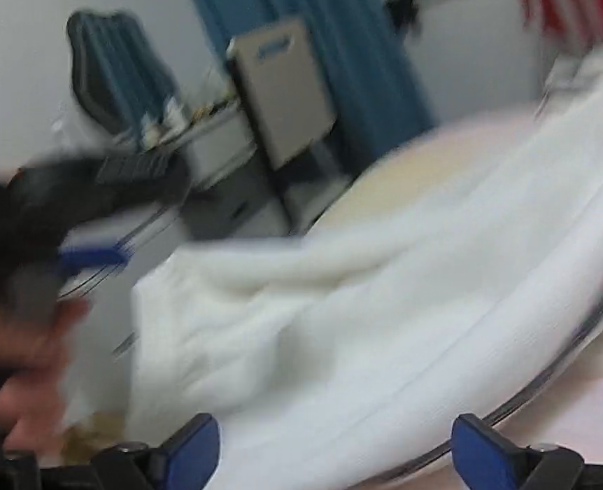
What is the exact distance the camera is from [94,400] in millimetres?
1470

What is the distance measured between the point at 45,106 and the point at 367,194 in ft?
4.187

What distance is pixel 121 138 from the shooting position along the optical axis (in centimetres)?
167.7

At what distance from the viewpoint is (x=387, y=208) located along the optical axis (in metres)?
0.602

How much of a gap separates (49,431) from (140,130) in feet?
5.512

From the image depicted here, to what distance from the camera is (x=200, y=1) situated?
2000mm

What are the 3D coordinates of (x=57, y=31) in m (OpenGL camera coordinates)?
(-0.829, 0.744, -1.536)

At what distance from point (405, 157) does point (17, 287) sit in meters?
0.587

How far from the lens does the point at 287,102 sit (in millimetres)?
1431

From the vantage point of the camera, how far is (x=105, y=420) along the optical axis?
4.639 feet

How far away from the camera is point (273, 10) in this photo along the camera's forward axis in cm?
191.4

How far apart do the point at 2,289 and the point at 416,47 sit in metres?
1.849

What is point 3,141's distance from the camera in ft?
4.513

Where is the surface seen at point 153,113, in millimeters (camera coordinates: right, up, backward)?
(-530, 480, -1787)

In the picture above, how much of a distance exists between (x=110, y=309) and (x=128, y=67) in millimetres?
939

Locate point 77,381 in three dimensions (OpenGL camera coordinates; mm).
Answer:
(-691, -398, -1459)

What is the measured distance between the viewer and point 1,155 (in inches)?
53.74

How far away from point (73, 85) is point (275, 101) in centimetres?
70.9
